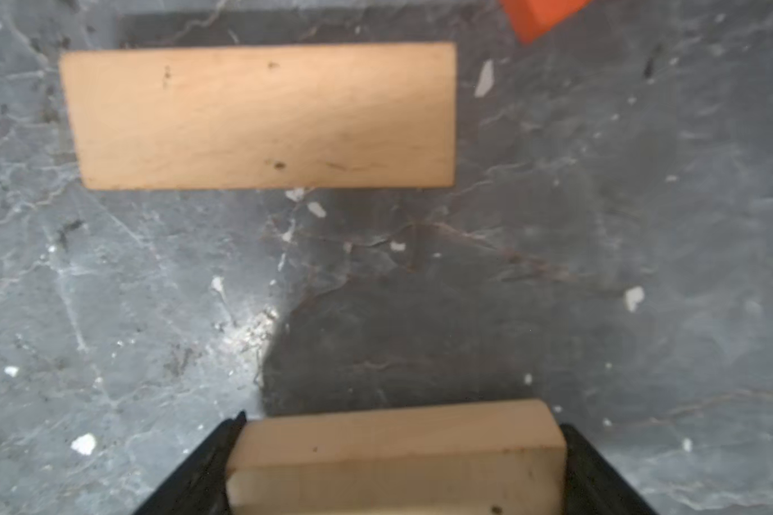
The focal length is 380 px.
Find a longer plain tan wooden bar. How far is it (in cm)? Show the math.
Position in the image: (332, 115)
Edge pixels: (69, 118), (454, 114)
Size in pixels = √((454 − 69)² + (118 − 114)²) = 385 px
Real size ≈ 7.4 cm
Depth = focal length × real size ÷ size in pixels = 380 × 7.4 ÷ 385 = 7.3 cm
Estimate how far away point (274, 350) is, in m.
0.099
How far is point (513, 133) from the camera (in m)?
0.085
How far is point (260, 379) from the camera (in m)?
0.101
